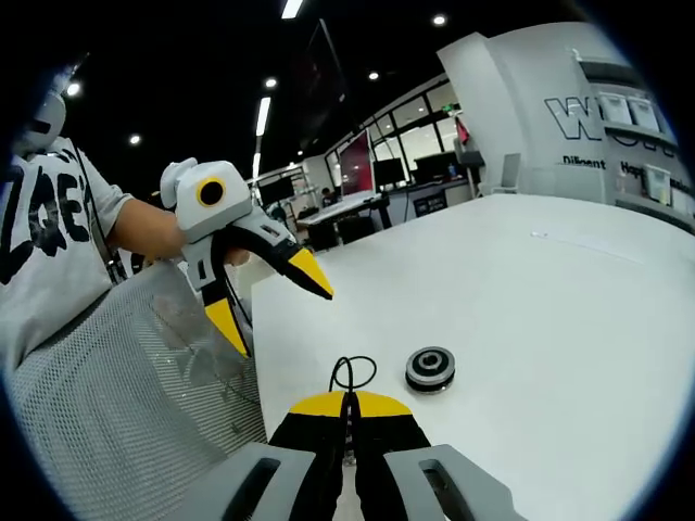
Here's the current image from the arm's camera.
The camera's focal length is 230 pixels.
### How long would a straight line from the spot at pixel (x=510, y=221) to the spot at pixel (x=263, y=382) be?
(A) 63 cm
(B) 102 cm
(A)

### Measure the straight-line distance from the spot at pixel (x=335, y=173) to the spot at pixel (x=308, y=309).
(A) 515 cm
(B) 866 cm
(A)

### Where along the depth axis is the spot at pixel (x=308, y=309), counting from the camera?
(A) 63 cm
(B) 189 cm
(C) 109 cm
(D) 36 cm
(D)

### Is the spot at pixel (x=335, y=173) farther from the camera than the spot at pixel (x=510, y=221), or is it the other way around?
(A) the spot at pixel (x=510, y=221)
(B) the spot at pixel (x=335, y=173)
(B)

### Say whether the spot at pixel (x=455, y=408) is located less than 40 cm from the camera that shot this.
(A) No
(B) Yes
(B)

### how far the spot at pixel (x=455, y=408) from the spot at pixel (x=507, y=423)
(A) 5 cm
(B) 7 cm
(A)

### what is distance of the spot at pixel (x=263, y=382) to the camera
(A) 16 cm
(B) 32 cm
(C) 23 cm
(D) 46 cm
(C)

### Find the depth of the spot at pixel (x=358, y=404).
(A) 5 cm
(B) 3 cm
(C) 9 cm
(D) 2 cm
(C)

